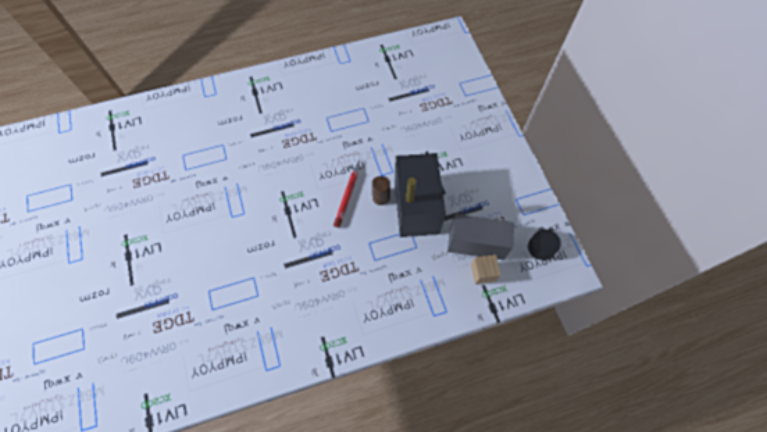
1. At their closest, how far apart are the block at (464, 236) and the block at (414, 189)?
14 millimetres
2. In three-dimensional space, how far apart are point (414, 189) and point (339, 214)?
145 millimetres
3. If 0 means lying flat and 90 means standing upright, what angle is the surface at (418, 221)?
89 degrees
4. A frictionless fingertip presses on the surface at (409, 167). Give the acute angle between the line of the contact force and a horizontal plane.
90 degrees
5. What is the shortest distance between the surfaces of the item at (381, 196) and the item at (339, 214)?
32 millimetres
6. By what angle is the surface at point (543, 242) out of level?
0 degrees
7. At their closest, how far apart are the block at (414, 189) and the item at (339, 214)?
59 millimetres
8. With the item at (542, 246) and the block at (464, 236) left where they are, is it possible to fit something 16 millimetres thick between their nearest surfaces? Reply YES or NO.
YES
